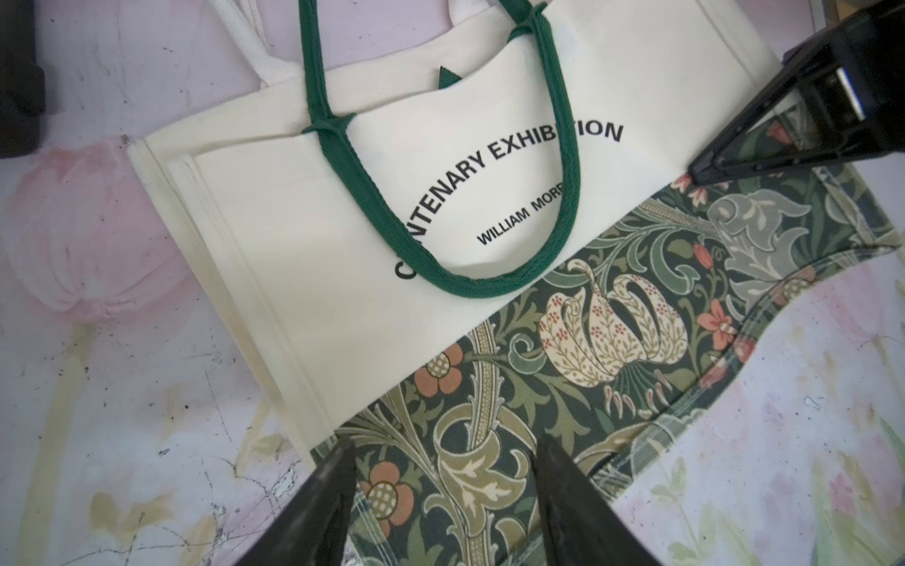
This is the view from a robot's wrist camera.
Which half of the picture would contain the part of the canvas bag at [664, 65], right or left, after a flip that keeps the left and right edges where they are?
right
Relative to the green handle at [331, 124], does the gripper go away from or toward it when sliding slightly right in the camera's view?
away from
